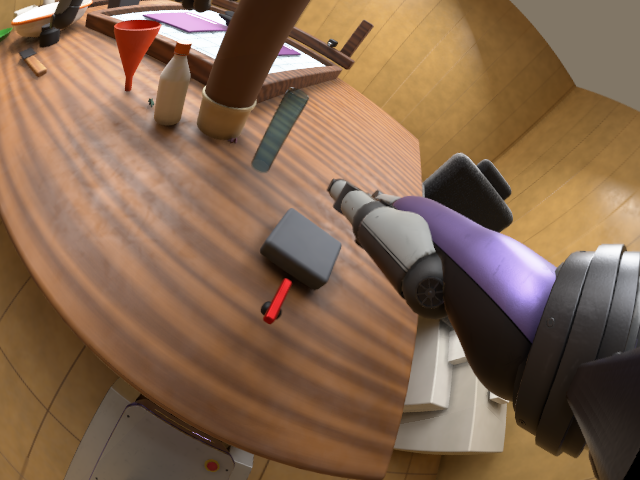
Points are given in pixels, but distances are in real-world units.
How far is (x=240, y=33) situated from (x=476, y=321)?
0.49 m

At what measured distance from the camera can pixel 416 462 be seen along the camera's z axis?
0.98 metres

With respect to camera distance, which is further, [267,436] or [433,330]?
[433,330]

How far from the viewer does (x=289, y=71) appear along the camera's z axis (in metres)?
0.74

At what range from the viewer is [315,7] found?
80.85 inches

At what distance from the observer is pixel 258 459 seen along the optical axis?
70.0 cm

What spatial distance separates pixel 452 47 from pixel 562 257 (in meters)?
2.53

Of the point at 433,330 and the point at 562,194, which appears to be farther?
the point at 562,194

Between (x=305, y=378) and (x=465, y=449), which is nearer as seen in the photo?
(x=305, y=378)

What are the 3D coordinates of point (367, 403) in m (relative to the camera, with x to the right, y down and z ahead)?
(0.081, 0.278, 0.341)

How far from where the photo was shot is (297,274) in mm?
389

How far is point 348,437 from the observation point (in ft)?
0.96

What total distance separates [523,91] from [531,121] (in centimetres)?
41.9

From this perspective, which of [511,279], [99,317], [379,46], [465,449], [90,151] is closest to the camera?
[511,279]

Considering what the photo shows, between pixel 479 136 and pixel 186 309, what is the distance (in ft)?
11.47

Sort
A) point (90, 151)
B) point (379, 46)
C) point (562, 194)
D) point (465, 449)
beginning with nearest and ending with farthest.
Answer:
1. point (90, 151)
2. point (465, 449)
3. point (562, 194)
4. point (379, 46)

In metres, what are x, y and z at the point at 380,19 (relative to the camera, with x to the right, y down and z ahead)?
(0.721, -2.627, 1.973)

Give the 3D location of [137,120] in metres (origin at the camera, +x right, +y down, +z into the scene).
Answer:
(-0.406, -0.266, 0.385)

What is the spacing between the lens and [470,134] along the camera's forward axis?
2.54 meters

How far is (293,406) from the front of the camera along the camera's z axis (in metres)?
0.29

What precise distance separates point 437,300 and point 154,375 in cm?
31.6

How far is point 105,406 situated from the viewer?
0.43 meters

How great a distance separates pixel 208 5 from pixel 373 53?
9.842ft
